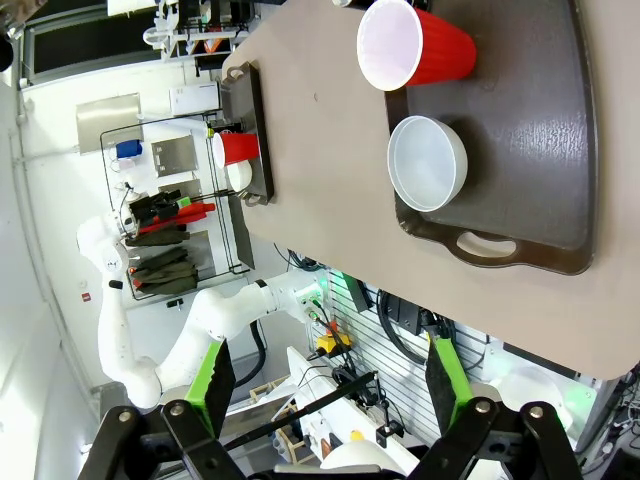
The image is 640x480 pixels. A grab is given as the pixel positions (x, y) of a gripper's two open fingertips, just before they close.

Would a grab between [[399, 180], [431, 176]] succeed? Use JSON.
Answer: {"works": true}

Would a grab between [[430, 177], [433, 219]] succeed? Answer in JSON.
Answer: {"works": true}

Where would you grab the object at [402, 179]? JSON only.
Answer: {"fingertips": [[447, 164], [488, 176]]}

